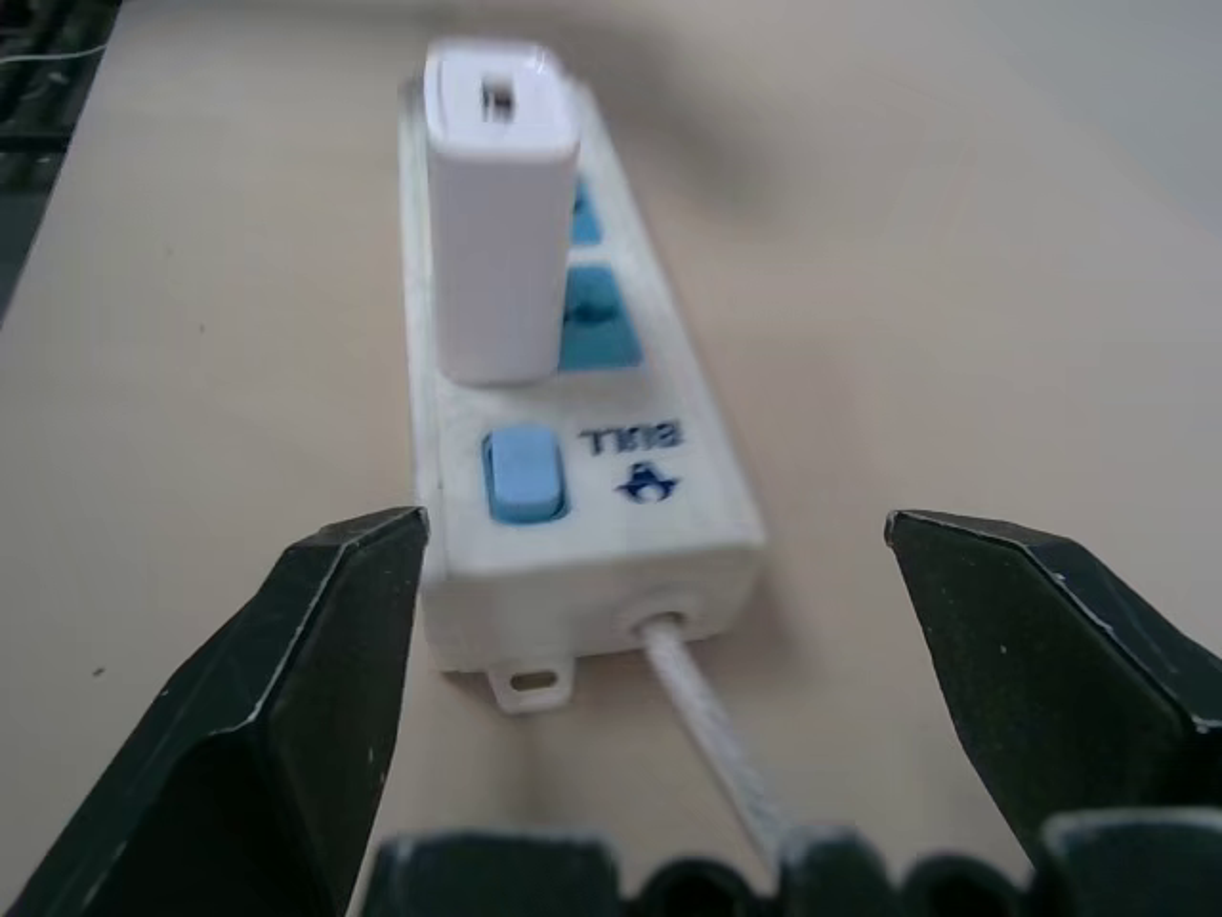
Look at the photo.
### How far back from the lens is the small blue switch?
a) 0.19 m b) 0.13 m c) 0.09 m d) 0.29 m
b)

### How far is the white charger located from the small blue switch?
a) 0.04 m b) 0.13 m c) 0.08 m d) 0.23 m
a)

